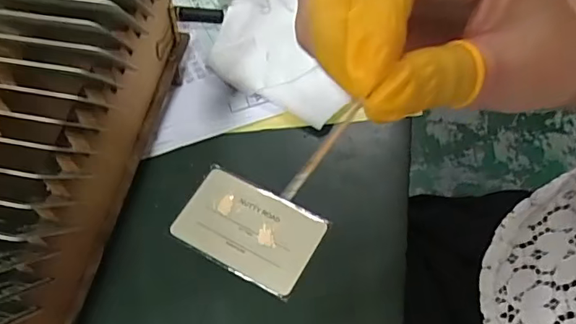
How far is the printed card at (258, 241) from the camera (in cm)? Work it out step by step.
Edges: (192, 196), (309, 262)
Actual size: about 8.3 cm
Size in the image = sqrt((309 - 192)^2 + (262 - 196)^2) = 134 px
Focal length: about 490 px
Depth = focal length * actual size / size in the image = 490 * 8.3 / 134 = 30.4 cm
